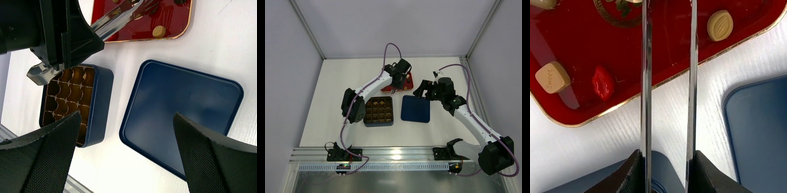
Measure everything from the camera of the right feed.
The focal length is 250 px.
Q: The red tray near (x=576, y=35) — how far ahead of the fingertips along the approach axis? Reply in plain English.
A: Around 5.1 inches forward.
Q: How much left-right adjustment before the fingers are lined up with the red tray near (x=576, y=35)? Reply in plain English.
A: Around 3.3 inches left.
